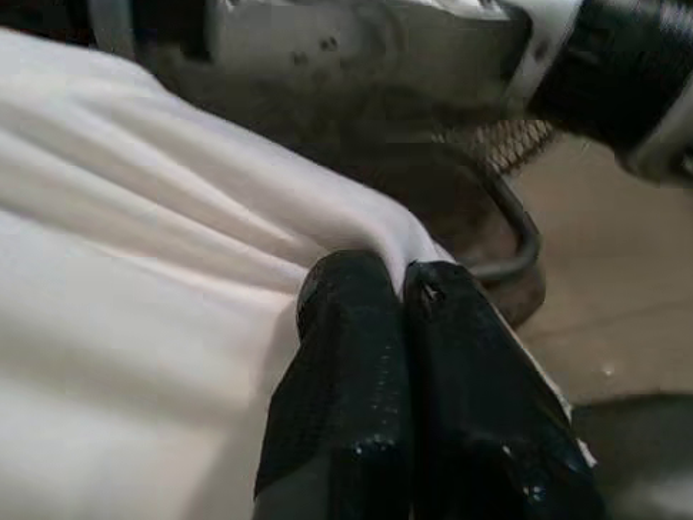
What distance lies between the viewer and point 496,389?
0.064 metres

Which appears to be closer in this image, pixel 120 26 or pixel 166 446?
pixel 166 446

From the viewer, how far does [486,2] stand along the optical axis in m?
0.173

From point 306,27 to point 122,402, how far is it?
0.135 metres

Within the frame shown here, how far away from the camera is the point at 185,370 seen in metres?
0.094

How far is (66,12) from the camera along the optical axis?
0.173m

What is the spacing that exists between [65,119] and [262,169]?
0.036m

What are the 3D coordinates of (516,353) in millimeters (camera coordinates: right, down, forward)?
(21, 12, 71)

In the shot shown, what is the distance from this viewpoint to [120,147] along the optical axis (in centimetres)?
10.1

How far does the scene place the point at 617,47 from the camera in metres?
0.178

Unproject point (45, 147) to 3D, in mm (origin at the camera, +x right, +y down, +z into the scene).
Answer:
(-53, -20, 101)

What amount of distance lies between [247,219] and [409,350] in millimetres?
42

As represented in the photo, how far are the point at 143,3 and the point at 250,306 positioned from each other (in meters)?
0.123

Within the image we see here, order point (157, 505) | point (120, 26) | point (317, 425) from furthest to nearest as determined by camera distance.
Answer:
point (120, 26) → point (157, 505) → point (317, 425)

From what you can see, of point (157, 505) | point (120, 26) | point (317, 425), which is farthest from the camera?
point (120, 26)

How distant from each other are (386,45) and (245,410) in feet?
0.444

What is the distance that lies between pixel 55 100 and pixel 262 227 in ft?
0.141

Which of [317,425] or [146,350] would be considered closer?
[317,425]

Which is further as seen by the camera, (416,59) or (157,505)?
(416,59)

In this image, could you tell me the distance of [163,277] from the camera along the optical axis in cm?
10.2

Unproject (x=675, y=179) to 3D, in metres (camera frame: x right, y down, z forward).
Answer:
(0.118, -0.029, 0.206)

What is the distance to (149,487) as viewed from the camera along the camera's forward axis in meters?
0.088

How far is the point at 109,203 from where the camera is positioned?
0.330 ft
